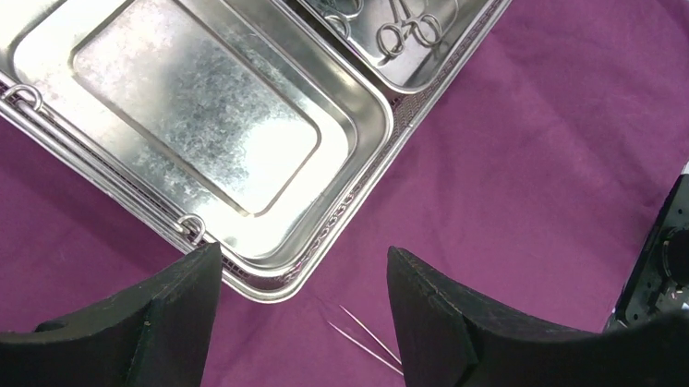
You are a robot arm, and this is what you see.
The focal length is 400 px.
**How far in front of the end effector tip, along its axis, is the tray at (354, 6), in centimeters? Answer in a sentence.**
The approach depth from the fingertips to the tray at (354, 6) is about 26.9 centimeters.

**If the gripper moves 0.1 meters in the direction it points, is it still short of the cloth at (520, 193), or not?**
Yes

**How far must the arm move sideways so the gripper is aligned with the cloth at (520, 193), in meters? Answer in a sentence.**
The horizontal offset in the image from the tool tip to the cloth at (520, 193) is 0.209 meters right.

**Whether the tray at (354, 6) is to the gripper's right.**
Yes

